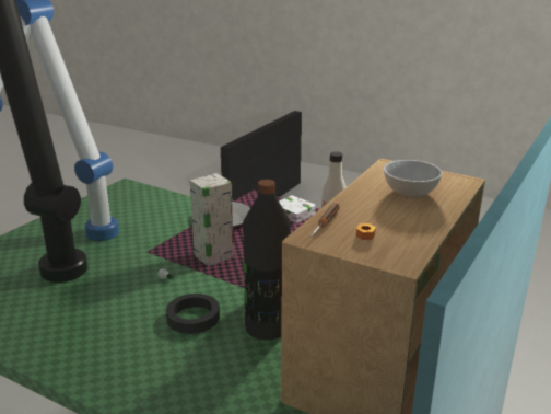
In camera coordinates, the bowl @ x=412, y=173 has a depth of 1.11 m.
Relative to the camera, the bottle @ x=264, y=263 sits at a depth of 1.13 m.
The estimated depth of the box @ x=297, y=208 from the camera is 1.67 m.
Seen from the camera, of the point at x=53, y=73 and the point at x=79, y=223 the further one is the point at x=79, y=223.
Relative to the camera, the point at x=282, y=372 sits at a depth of 1.03 m.
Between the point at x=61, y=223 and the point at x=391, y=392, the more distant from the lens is the point at x=61, y=223.
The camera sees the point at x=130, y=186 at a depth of 1.87 m.
